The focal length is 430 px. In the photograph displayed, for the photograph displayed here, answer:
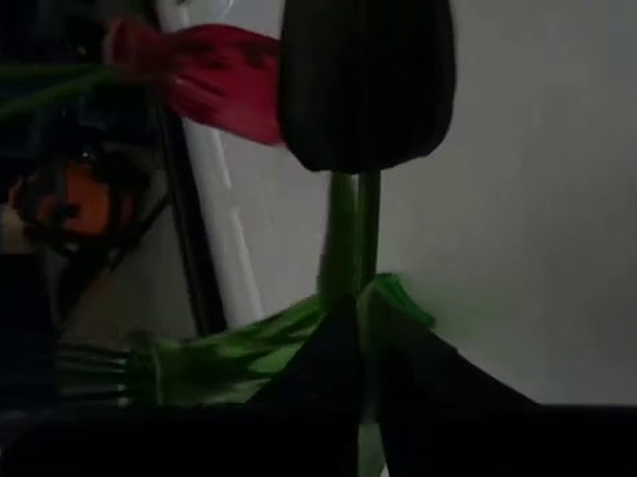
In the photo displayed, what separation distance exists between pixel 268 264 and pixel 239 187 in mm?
70

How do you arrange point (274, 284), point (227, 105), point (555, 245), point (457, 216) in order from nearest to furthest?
point (555, 245) → point (457, 216) → point (227, 105) → point (274, 284)

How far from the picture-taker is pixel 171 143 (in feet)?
1.31

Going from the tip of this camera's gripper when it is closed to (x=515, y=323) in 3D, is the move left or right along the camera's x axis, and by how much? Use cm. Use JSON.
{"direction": "right", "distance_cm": 6.9}

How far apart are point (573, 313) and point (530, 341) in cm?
2.1

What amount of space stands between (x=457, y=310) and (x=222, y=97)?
6.45 inches

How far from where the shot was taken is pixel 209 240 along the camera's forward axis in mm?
370

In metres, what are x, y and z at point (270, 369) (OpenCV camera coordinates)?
(-0.017, 0.047, 0.155)

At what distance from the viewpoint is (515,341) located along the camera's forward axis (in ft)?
0.58

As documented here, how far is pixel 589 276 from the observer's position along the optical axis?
0.511 feet

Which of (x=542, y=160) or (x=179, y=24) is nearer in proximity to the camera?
(x=542, y=160)

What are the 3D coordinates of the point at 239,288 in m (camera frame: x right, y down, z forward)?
(-0.061, 0.039, 0.334)

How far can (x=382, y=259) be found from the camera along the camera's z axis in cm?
23.0

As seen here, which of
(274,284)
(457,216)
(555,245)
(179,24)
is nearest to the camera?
(555,245)

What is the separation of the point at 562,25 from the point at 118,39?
7.66 inches

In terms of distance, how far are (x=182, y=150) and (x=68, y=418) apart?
1.280ft

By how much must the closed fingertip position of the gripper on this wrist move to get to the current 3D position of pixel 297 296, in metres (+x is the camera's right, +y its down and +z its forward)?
(-0.027, 0.018, 0.174)

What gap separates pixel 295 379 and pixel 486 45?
18.0cm

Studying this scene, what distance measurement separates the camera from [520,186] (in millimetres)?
175

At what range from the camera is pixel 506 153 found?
0.590 feet

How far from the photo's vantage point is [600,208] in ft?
0.50

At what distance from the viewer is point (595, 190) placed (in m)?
0.15

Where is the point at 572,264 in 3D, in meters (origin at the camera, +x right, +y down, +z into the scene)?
(0.097, 0.010, 0.160)

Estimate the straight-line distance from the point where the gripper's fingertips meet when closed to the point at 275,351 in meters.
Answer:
0.06

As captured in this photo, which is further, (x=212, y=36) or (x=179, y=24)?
(x=179, y=24)

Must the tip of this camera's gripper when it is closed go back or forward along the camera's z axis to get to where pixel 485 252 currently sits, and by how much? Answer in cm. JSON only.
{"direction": "forward", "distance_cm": 7.8}

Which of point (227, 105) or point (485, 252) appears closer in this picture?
point (485, 252)
